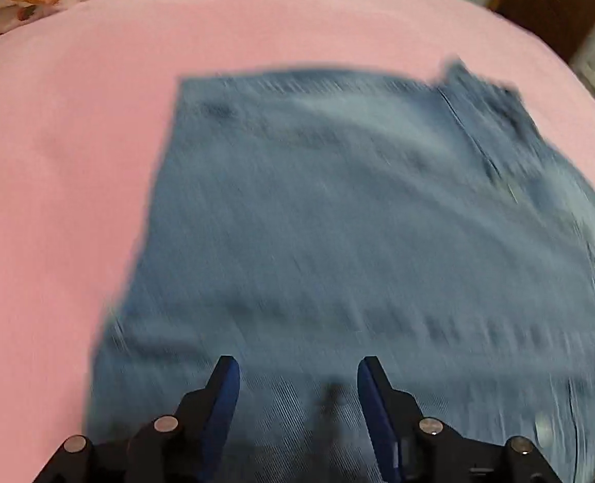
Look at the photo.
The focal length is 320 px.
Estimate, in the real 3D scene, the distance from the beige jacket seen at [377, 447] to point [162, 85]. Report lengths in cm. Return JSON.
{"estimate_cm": null}
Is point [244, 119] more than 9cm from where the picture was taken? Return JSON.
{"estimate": true}
